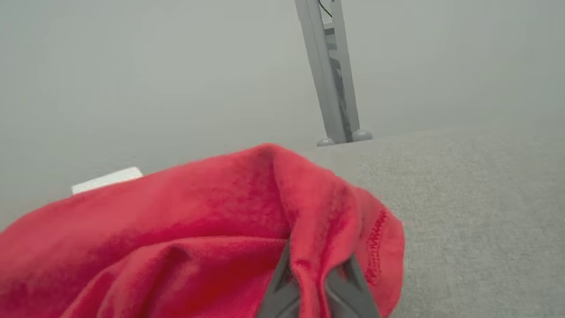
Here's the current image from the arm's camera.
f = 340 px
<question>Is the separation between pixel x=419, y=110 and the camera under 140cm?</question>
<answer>yes</answer>
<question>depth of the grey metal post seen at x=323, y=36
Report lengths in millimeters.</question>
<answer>It's 614mm away.</answer>
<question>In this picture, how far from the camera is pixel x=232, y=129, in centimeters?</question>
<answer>73.1cm, roughly.</answer>
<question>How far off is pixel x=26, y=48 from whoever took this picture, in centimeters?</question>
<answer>The camera is 73.0cm from pixel x=26, y=48.</answer>
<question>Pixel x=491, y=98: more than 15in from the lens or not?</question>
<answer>yes</answer>
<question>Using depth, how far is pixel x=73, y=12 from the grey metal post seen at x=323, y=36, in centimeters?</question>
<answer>Looks like 44.7cm.</answer>
